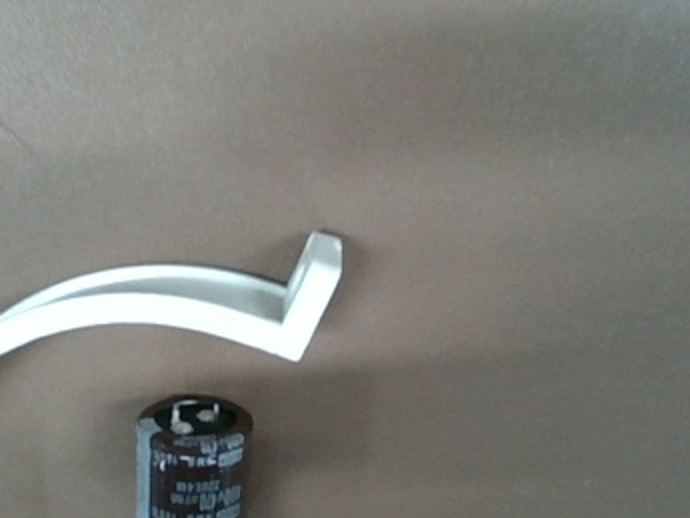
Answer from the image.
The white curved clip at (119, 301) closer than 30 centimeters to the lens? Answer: Yes.
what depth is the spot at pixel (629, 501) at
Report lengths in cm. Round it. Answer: Approx. 22 centimeters.
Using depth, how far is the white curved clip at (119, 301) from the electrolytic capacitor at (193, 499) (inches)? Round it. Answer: Approx. 2 inches.
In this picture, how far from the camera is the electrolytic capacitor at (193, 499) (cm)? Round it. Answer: Approx. 19 centimeters.
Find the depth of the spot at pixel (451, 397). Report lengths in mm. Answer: Approx. 213 millimeters.
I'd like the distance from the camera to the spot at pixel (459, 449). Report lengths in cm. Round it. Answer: Approx. 22 centimeters.
